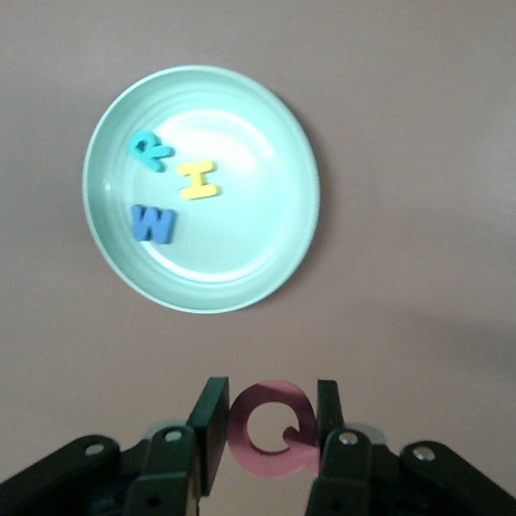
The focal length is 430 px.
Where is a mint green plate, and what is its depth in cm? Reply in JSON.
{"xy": [242, 240], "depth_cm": 37.2}
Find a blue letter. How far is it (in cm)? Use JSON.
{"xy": [153, 223], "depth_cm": 37.6}
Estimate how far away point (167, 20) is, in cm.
35.4
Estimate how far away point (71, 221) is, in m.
0.40
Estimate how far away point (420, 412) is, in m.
0.38
